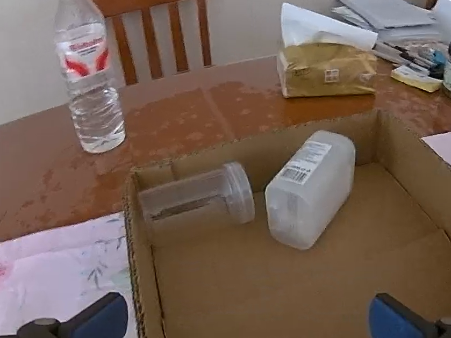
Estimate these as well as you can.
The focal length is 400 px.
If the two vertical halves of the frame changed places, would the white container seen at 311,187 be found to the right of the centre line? No.
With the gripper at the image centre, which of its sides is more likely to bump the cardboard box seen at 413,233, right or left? Right.
